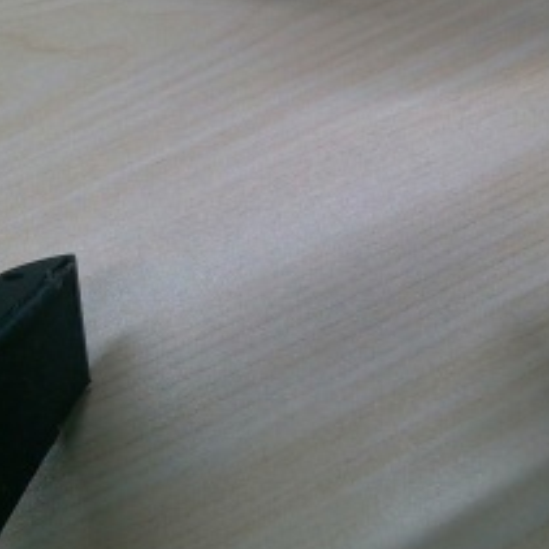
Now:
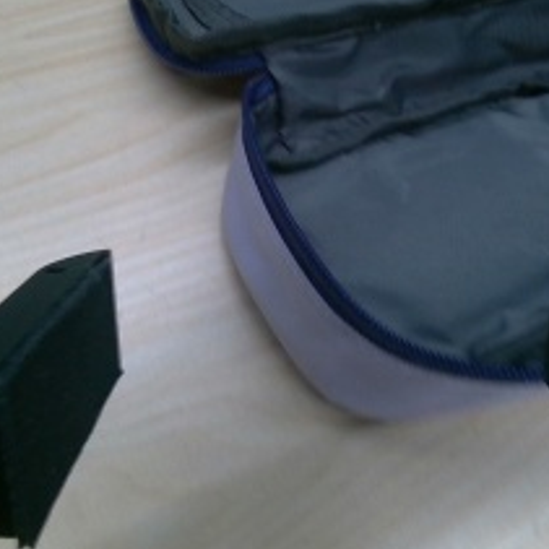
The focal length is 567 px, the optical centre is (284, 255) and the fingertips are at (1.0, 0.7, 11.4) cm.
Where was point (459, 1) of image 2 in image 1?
out of view
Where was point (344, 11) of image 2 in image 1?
out of view
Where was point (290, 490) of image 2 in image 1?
[200, 45]
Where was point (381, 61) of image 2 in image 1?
out of view
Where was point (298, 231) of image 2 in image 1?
out of view
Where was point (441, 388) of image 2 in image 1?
out of view
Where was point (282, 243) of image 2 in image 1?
out of view
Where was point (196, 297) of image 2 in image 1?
out of view
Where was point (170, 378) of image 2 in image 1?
out of view
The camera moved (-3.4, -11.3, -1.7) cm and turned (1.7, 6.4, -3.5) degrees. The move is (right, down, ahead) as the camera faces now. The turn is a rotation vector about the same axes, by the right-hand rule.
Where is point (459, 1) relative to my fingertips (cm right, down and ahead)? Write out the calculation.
Same point in image 1: out of view, so can't triangulate
Estimated depth ~ 21.9 cm
Right of the camera = (x - centre x) * depth / focal length = (459 - 284) * 21.9 / 567 = 6.8 cm
Down from the camera = (y - centre y) * depth / focal length = (1 - 255) * 21.9 / 567 = -9.8 cm
Offset = (right, down, depth) - fingertips = (6.8, -9.8, 21.9) - (1.0, 0.7, 11.4) = (5.8, -10.5, 10.5) cm
Between the fingers? no
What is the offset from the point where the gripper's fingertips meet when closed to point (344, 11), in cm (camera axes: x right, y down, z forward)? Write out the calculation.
Same point in image 1: out of view, so can't triangulate
Estimated depth ~ 20.5 cm
Right of the camera = (x - centre x) * depth / focal length = (344 - 284) * 20.5 / 567 = 2.2 cm
Down from the camera = (y - centre y) * depth / focal length = (11 - 255) * 20.5 / 567 = -8.8 cm
Offset = (right, down, depth) - fingertips = (2.2, -8.8, 20.5) - (1.0, 0.7, 11.4) = (1.2, -9.5, 9.1) cm
Between the fingers? no
